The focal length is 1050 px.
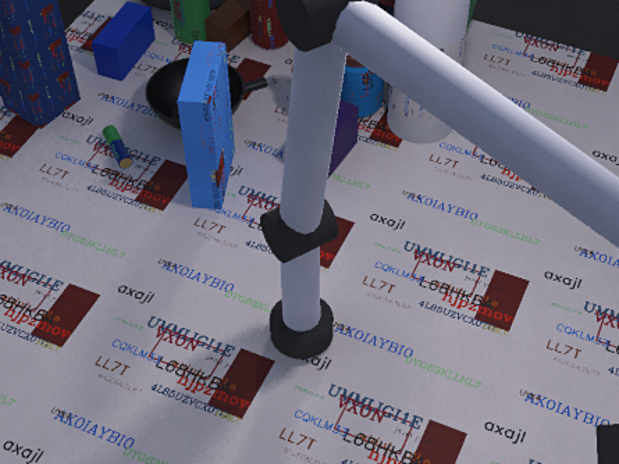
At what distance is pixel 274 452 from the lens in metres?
1.055

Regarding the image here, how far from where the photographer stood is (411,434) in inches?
41.96

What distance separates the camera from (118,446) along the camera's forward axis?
1.061 meters

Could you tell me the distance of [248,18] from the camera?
1467 mm

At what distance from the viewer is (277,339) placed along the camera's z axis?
111.5cm

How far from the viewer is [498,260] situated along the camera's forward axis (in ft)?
3.986

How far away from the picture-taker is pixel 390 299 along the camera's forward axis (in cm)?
117.9

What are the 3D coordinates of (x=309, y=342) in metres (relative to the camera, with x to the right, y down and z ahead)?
(0.000, 0.117, 1.103)

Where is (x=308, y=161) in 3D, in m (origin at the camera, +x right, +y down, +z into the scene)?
(-0.001, -0.060, 0.892)

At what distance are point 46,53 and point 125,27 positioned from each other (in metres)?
0.142

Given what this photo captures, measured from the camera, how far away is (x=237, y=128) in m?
1.364

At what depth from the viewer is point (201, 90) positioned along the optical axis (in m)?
1.153

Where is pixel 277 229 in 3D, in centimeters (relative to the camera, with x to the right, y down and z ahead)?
(-3.0, -0.2, 98.2)

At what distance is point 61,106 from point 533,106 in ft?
2.039

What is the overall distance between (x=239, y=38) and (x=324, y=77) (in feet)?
2.282
